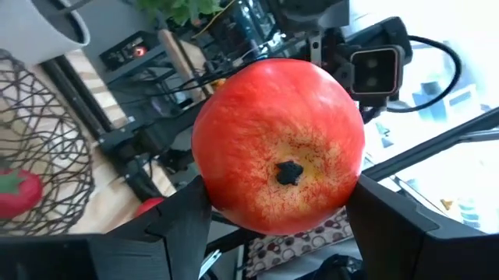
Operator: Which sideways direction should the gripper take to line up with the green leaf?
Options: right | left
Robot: left
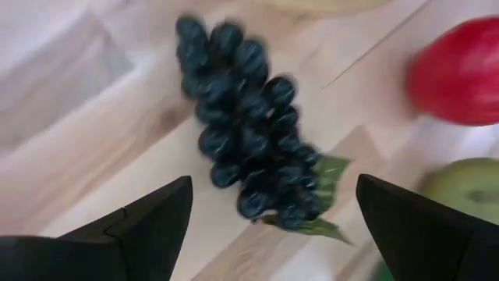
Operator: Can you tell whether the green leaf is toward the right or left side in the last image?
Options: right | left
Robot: right
